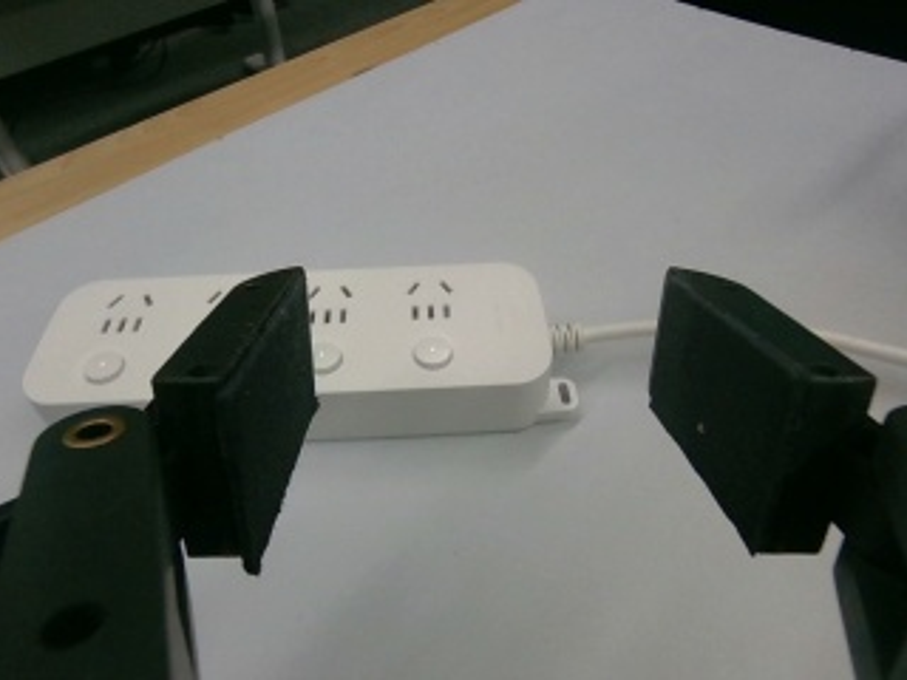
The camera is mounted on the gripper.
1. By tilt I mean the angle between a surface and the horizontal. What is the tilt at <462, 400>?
85°
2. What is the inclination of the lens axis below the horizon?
48°
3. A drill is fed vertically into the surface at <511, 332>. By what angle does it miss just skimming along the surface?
89°
